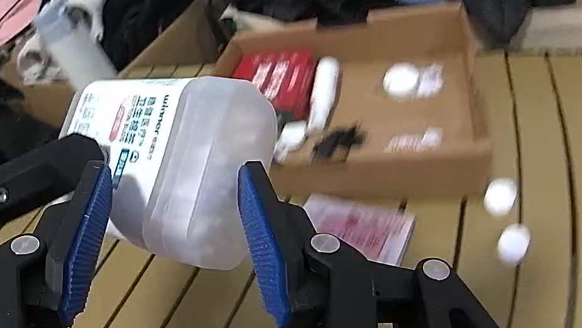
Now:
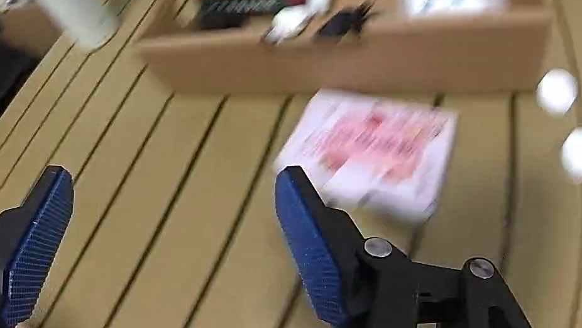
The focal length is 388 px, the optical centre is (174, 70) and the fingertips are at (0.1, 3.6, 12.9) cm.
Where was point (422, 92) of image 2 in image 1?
[392, 198]
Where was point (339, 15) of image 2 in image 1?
[333, 134]
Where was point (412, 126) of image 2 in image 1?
[380, 225]
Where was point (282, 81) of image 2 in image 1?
[284, 186]
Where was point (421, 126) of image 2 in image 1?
[386, 225]
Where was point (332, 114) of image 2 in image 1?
[320, 216]
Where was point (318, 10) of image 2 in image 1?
[316, 128]
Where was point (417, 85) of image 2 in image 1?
[387, 193]
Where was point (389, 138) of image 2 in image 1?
[360, 234]
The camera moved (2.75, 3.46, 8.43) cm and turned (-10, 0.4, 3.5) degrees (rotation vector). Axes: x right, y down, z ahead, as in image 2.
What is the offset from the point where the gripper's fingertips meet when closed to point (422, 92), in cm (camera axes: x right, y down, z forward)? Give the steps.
Match in image 1: (392, 198)
Lens distortion: too large to triangulate
Depth ≈ 22.4 cm
Right of the camera ≈ 16.9 cm
Down from the camera ≈ 1.5 cm
Offset = (right, down, depth) − fingertips = (16.9, 1.5, 22.4) − (0.1, 3.6, 12.9) = (16.8, -2.1, 9.5) cm
Between the fingers? no
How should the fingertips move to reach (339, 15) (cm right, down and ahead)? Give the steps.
Match in image 1: (333, 134)
Lens distortion: too large to triangulate
Depth ≈ 29.9 cm
Right of the camera ≈ 13.8 cm
Down from the camera ≈ -4.6 cm
Offset = (right, down, depth) − fingertips = (13.8, -4.6, 29.9) − (0.1, 3.6, 12.9) = (13.7, -8.2, 17.0) cm
Between the fingers? no
